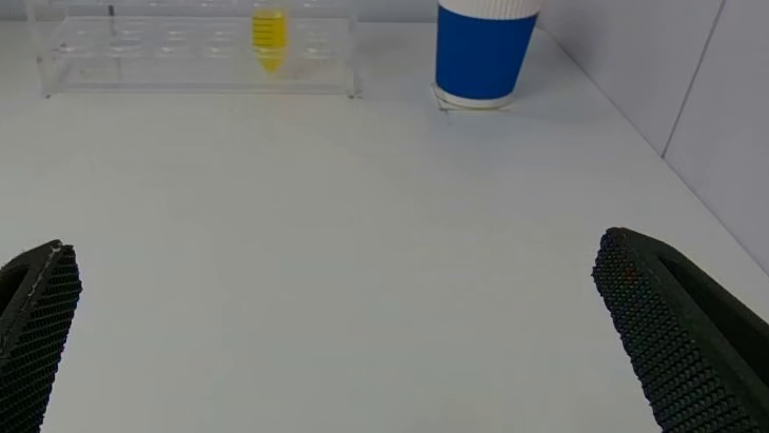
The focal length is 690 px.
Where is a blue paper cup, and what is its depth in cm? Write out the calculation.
Position in the image: (487, 8)
Opposite edges: (437, 31), (531, 34)
Apparent size = sqrt((531 - 437)^2 + (34 - 31)^2) = 94 px
True size ≈ 6.3 cm
Depth = focal length * true size / apparent size = 690 * 6.3 / 94 = 46.2 cm
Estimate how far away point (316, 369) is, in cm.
29.5
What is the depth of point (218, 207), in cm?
39.5
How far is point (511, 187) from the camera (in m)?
0.42
